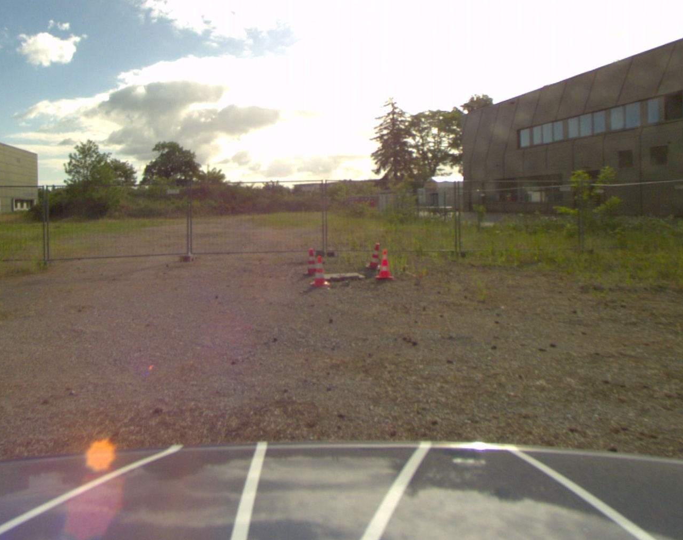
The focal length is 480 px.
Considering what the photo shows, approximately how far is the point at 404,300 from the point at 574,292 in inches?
127

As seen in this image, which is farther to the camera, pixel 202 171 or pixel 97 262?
pixel 202 171

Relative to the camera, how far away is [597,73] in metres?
34.5

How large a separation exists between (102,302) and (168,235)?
15.1 meters

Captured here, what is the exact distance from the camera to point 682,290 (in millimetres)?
9884

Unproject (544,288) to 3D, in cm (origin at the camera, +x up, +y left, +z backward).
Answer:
(-25, -352, -966)

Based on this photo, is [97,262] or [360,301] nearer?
[360,301]

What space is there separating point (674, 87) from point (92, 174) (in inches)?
1773

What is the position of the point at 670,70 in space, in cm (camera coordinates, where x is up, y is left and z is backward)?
(1157, -1833, -2979)

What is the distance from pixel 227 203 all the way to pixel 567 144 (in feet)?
129

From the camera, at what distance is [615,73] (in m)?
33.0

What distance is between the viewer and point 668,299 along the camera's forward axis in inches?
344

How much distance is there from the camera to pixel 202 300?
804 cm

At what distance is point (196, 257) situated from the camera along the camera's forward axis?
1220cm

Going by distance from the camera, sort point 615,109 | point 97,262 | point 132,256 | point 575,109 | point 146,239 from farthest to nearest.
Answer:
point 575,109 → point 615,109 → point 146,239 → point 132,256 → point 97,262

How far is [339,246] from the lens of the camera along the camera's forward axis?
1696 centimetres

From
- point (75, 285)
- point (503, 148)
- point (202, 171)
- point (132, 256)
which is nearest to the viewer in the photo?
point (75, 285)

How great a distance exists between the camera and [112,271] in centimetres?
1086

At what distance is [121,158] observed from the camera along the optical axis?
230 ft

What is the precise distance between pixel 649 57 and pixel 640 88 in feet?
5.78

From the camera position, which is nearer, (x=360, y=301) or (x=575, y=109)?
(x=360, y=301)

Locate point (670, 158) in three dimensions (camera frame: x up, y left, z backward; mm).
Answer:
(6613, -18321, -30603)

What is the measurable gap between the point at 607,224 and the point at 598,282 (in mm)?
8393
